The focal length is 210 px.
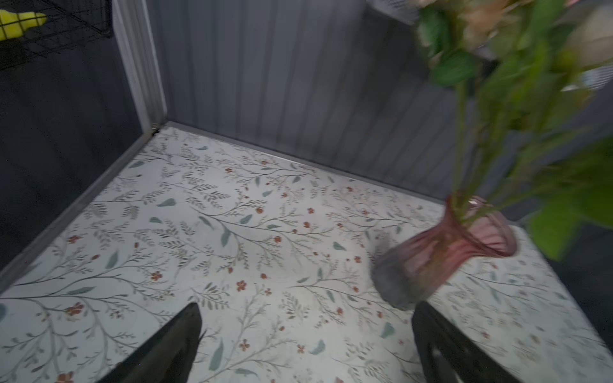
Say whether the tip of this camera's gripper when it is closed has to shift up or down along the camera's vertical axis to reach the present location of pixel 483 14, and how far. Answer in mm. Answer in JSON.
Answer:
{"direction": "up", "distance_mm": 188}

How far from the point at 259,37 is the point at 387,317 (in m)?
0.568

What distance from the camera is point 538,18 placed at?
140mm

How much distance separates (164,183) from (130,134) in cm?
19.5

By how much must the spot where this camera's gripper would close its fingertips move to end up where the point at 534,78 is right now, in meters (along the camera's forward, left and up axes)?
(0.079, -0.185, 0.137)

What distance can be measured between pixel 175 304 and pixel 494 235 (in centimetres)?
46.2

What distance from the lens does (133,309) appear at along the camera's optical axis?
11.72 inches

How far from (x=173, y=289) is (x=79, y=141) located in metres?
0.318

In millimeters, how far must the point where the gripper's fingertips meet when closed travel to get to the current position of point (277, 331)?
280

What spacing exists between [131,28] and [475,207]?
0.677 m

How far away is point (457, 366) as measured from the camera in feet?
0.223

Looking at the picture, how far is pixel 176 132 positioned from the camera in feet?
1.756

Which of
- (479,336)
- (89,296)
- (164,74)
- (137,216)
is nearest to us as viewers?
(89,296)

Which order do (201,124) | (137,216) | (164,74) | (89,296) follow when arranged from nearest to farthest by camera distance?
(89,296)
(137,216)
(164,74)
(201,124)

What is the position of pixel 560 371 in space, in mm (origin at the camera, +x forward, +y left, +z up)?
(416, -492, -325)

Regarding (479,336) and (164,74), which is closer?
(479,336)

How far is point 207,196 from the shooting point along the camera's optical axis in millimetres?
444

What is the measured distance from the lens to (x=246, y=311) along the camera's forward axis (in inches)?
13.12

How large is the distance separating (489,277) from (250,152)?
0.662 metres

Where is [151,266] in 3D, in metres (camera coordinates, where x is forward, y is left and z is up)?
(0.336, 0.243, -0.110)

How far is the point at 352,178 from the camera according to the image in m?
0.616

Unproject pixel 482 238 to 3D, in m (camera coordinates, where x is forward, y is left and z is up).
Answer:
(0.305, -0.250, -0.062)

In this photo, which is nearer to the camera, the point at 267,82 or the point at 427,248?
the point at 427,248

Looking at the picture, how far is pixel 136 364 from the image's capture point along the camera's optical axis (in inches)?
2.45

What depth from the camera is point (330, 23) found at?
1.369ft

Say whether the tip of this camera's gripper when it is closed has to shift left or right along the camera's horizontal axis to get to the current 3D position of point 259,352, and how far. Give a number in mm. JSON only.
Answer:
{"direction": "left", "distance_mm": 66}

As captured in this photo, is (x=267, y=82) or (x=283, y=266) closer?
(x=283, y=266)
